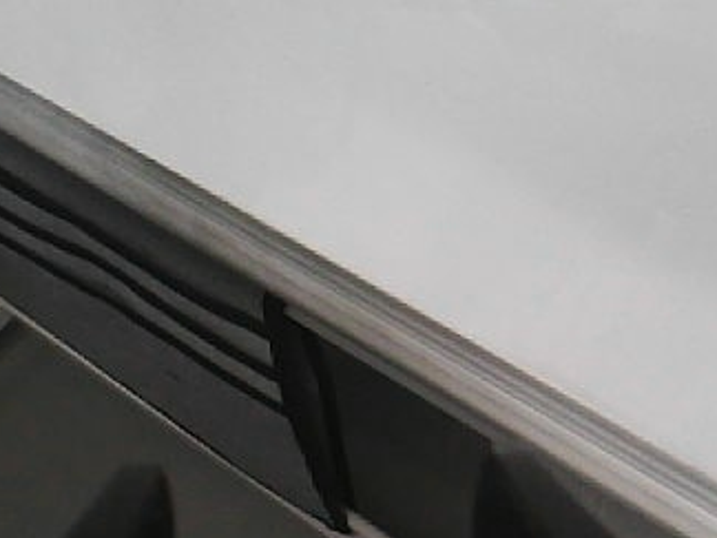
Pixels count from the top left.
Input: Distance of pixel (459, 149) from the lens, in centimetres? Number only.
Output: 30.7
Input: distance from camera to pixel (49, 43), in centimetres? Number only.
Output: 38.7
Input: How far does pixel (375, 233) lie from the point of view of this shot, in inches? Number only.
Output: 13.1
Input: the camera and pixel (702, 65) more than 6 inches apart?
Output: Yes.
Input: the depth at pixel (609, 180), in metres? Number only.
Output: 0.283
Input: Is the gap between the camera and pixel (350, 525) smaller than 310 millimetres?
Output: No.
